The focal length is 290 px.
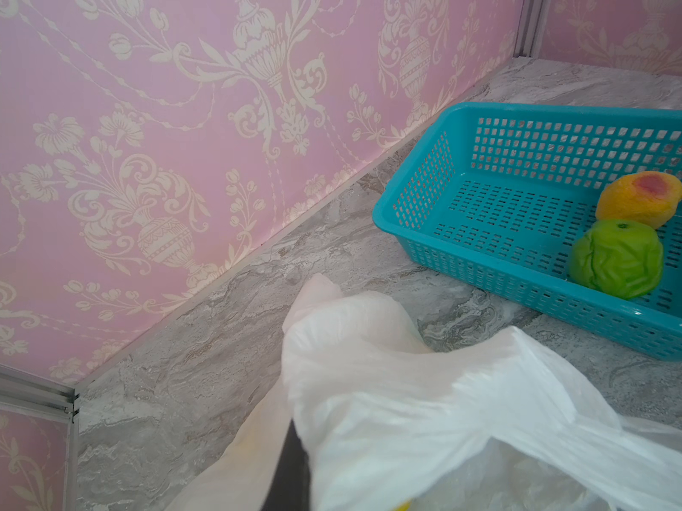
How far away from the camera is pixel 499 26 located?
0.674 m

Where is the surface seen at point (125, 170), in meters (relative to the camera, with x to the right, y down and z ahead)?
(-0.306, -0.114, 0.377)

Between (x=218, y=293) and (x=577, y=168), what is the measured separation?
608mm

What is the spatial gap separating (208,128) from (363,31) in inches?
11.95

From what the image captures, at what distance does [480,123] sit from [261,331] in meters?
0.475

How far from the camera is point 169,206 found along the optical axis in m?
0.438

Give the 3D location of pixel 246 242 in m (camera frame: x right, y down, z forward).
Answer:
(-0.193, -0.024, 0.563)

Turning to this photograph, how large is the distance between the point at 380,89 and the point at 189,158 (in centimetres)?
38.1

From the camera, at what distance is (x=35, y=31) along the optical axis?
266 mm

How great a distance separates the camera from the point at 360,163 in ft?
2.091

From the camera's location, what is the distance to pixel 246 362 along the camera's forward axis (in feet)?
1.395

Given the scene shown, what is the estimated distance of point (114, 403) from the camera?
439 mm

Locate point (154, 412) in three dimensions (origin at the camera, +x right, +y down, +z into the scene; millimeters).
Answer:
(-283, 224, 412)

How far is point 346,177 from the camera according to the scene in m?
0.633

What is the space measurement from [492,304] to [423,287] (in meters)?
0.086

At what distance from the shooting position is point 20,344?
40.9 centimetres

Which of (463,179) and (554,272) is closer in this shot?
(554,272)

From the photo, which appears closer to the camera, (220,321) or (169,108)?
(169,108)

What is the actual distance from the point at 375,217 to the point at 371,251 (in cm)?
10.2

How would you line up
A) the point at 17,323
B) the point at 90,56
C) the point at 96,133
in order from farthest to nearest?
the point at 17,323 > the point at 96,133 > the point at 90,56

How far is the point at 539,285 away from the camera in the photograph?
11.79 inches

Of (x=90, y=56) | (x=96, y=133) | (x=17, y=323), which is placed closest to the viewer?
(x=90, y=56)

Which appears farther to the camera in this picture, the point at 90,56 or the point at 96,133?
the point at 96,133
